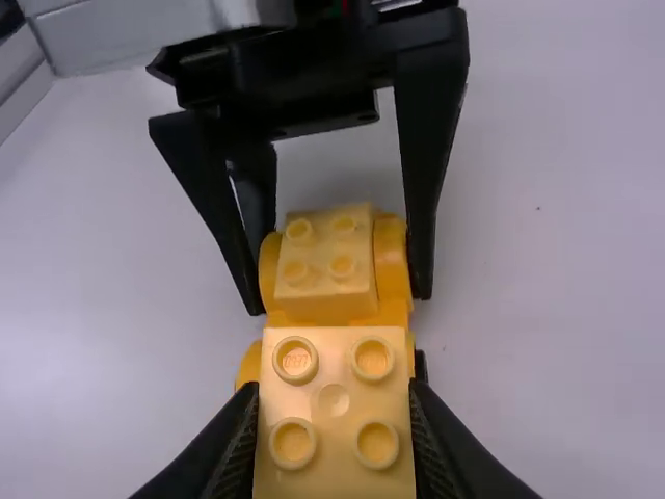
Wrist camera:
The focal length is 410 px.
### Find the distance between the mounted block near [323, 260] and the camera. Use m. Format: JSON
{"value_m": 0.123}

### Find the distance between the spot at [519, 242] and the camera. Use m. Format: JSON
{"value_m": 0.173}

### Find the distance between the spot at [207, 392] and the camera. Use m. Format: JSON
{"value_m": 0.158}

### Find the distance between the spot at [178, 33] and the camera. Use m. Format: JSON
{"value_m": 0.070}

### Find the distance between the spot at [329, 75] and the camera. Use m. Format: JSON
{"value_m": 0.121}

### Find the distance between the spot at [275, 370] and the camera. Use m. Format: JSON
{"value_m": 0.088}

